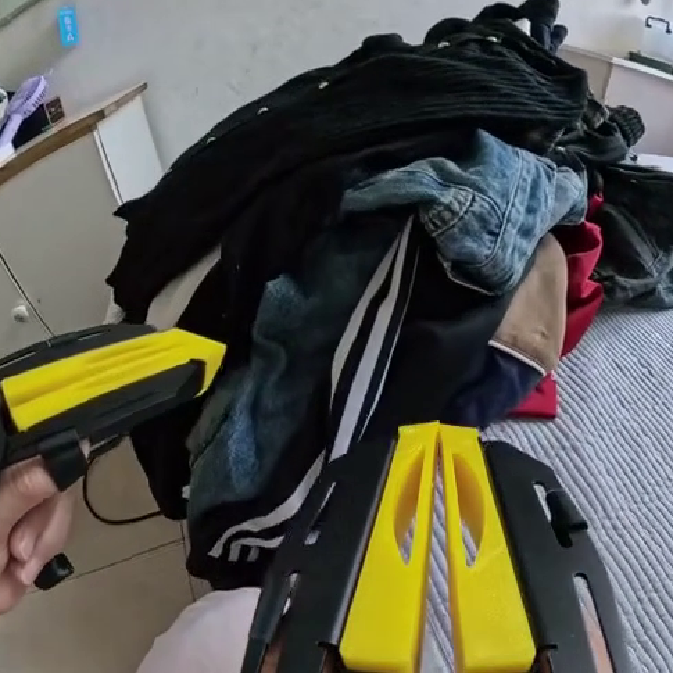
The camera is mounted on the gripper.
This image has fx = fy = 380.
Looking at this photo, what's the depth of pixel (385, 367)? I'd estimate 346 millimeters.
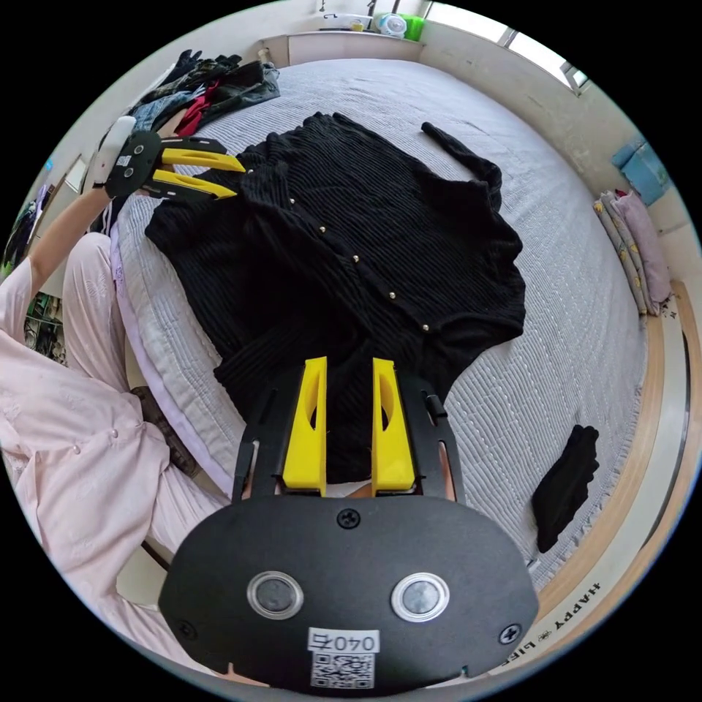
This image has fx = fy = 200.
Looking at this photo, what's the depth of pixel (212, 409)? I'd estimate 196 millimeters.
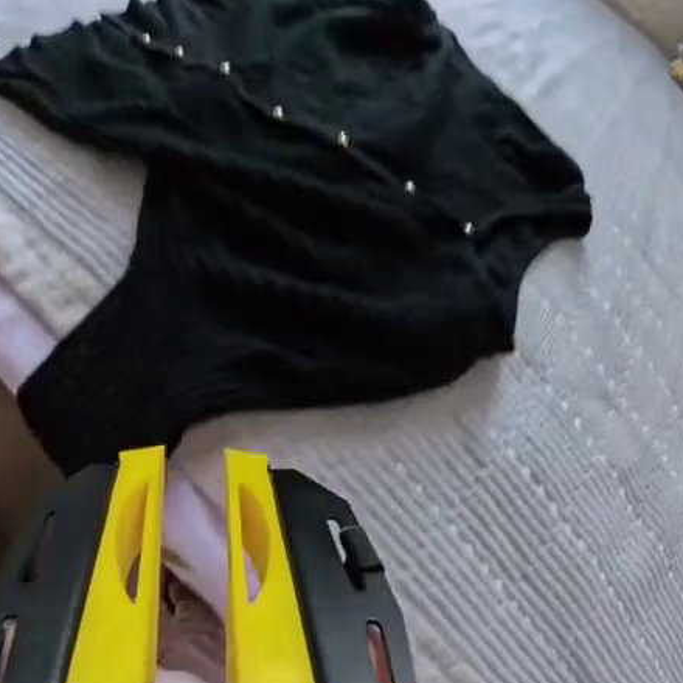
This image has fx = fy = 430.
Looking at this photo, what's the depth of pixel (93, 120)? I'd estimate 272 millimeters.
